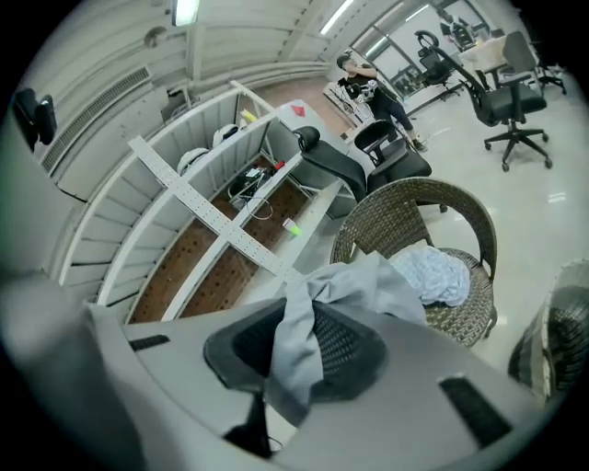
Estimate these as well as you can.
Prompt: Is a chair in the frame?
Response: Yes.

Prompt: From where this photo was taken, how far away is the spot at pixel [355, 124]?
Response: Judging by eye, the spot at pixel [355, 124] is 2.6 m from the camera.

